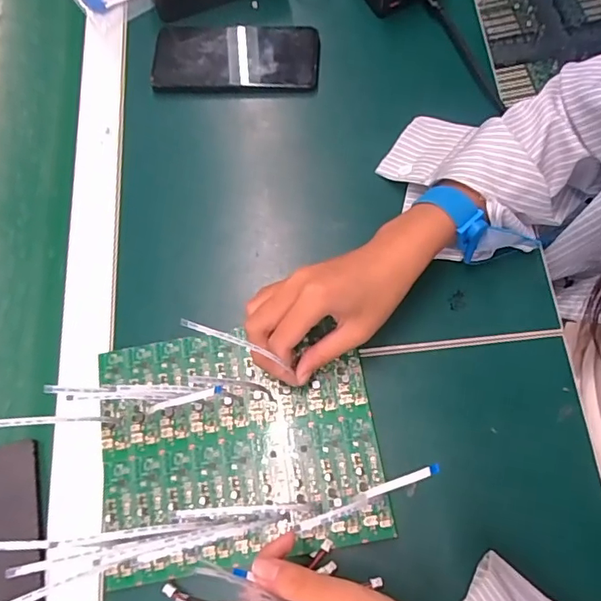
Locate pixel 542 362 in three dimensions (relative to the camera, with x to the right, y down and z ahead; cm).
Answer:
(18.2, 4.7, 36.8)

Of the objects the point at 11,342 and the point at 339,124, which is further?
the point at 339,124

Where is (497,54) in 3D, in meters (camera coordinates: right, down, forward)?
(0.318, -0.393, 0.814)

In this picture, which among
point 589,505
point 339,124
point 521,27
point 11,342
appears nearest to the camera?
point 589,505

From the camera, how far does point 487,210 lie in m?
0.357

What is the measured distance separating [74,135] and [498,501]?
1.593ft

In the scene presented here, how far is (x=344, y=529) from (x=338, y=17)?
459 mm

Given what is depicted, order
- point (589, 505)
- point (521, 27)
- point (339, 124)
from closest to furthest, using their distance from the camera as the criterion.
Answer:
point (589, 505)
point (339, 124)
point (521, 27)

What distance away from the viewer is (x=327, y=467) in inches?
13.73

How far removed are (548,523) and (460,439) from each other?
3.00 inches

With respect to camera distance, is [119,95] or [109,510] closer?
[109,510]

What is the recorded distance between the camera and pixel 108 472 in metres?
0.359

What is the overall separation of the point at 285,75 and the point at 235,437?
0.326 metres

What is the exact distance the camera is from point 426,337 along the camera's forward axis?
0.380m

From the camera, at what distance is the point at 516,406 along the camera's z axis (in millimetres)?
358

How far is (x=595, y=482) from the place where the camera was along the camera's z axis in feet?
1.084

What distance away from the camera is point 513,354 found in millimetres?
372

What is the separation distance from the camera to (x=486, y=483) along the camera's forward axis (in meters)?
0.335

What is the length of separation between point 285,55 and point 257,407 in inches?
12.72

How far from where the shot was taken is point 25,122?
484 mm

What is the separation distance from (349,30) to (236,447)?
397 millimetres

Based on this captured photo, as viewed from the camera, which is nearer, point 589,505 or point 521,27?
point 589,505

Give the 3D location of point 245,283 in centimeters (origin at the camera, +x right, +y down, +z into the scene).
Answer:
(-4.4, -1.3, 41.1)
